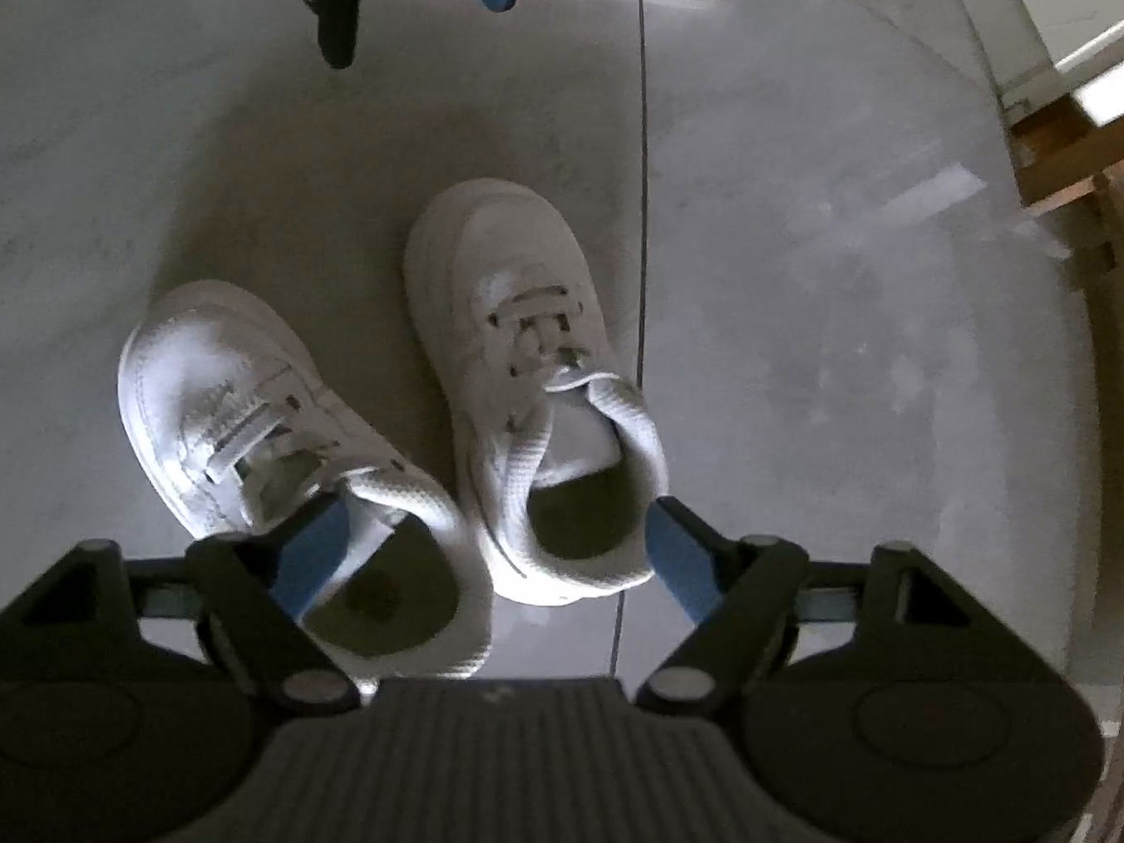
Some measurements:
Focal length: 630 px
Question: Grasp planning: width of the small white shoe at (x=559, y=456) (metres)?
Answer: 0.052 m, roughly.

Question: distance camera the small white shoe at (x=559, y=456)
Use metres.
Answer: Close to 0.174 m.

